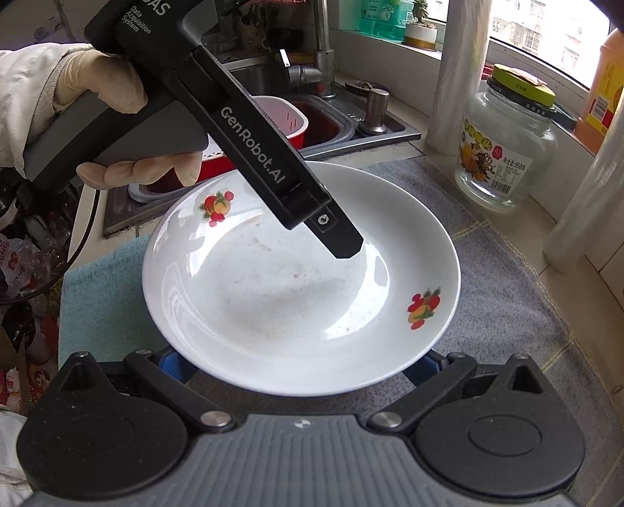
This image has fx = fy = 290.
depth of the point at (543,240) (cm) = 24
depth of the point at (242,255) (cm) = 17
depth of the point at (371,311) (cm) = 15
